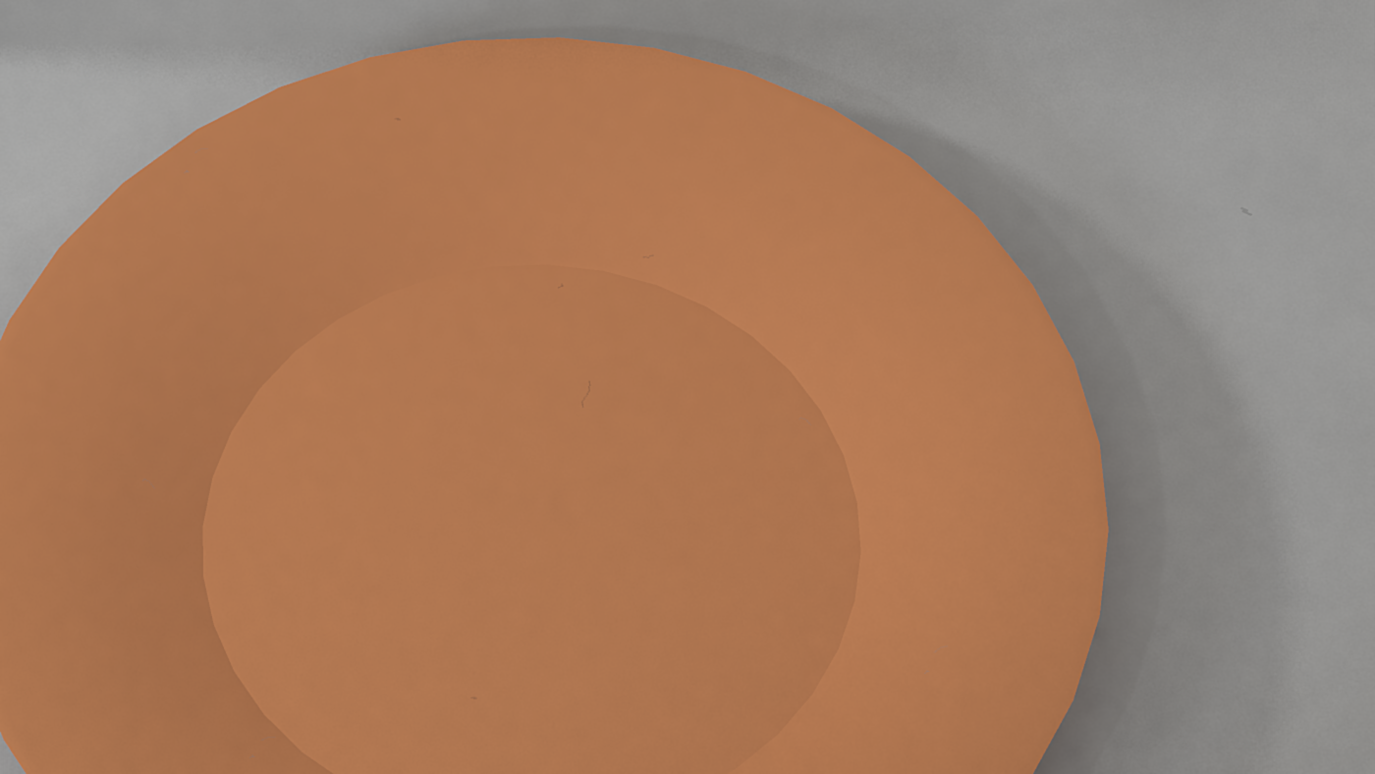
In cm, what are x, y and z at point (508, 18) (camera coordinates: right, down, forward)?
(-4.1, -8.4, 136.0)

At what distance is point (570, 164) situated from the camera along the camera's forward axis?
132.5cm

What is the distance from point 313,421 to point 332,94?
79 millimetres

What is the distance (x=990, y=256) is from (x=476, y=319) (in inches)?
4.49

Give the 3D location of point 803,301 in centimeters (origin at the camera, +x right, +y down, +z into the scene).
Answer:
(2.6, -1.9, 131.0)

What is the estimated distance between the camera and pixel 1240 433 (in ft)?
4.274

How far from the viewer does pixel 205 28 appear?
1357mm

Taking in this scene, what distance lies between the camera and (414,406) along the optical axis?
1299 mm

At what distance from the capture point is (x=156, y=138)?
134.1 centimetres

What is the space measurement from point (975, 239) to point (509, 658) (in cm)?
14.3

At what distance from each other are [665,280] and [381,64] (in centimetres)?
8.1

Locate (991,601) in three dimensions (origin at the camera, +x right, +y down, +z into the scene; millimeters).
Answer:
(65, 46, 1265)

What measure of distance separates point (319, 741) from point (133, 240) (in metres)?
0.127

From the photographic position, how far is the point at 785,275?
1.313m

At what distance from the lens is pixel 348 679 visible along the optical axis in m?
1.262

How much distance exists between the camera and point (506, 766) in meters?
1.251

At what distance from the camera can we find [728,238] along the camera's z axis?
4.323 feet

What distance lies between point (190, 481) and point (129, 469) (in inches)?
0.53
